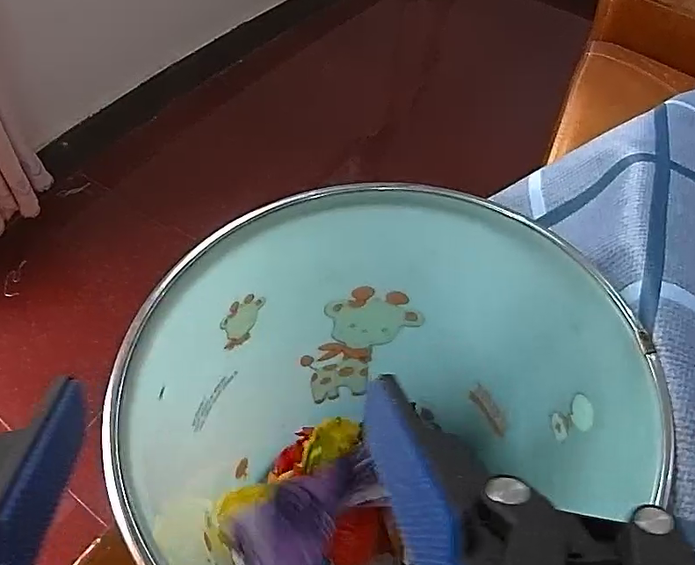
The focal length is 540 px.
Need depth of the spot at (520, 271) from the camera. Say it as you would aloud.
Ten inches.
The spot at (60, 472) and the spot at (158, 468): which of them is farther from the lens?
The spot at (158, 468).
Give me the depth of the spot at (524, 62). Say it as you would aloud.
Sixty-six inches.
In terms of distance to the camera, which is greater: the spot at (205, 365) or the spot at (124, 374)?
The spot at (205, 365).
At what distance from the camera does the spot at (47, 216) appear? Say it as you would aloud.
Forty inches.
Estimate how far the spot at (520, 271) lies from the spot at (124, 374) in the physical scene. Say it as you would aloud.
Seven inches.
